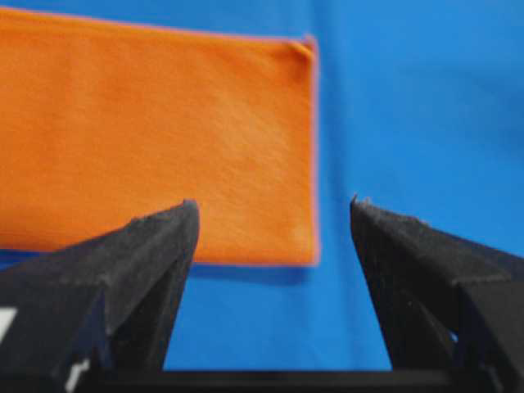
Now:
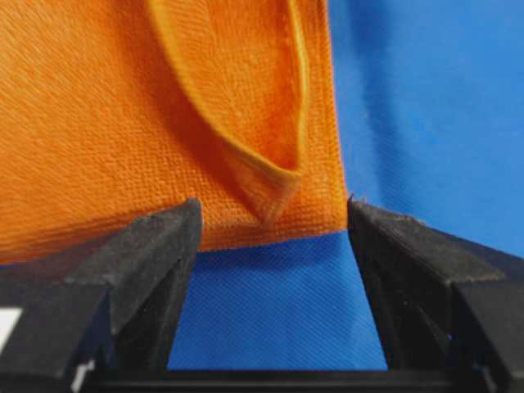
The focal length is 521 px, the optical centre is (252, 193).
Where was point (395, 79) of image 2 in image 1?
[349, 168]
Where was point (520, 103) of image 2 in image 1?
[425, 191]
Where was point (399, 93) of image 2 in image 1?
[351, 178]
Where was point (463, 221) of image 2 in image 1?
hidden
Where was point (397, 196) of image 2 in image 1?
[344, 242]
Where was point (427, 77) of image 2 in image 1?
[370, 169]
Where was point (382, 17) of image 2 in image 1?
[345, 128]
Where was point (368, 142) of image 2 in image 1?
[329, 206]
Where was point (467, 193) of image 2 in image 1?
hidden
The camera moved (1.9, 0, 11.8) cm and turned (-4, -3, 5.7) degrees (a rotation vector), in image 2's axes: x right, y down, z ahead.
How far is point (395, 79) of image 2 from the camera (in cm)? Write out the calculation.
In image 1: (349, 168)
Lens distortion: small
Without the rotation = (349, 168) rotated by (4, 3, -5.7) degrees = (373, 120)
Parallax in y = 120 - 79 = 41 px
Pixels from centre = 120 - 193 = -73 px
Depth = (focal length × move down - pixels from centre × move ahead) / parallax = (521 × 0 - (-73) × 11.8) / 41 = (0 - (-861.4)) / 41 = 861.4 / 41 = 21.0 cm
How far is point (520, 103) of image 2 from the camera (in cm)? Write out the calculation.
In image 1: (425, 191)
Lens distortion: small
Without the rotation = (425, 191) rotated by (4, 3, -5.7) degrees = (454, 135)
Parallax in x = 454 - 520 = -66 px
Pixels from centre = 454 - 252 = 202 px
Depth = (focal length × move right - pixels from centre × move ahead) / parallax = (521 × 1.9 - 202 × 11.8) / (-66) = (989.9 - 2383.6) / (-66) = -1393.7 / (-66) = 21.1 cm
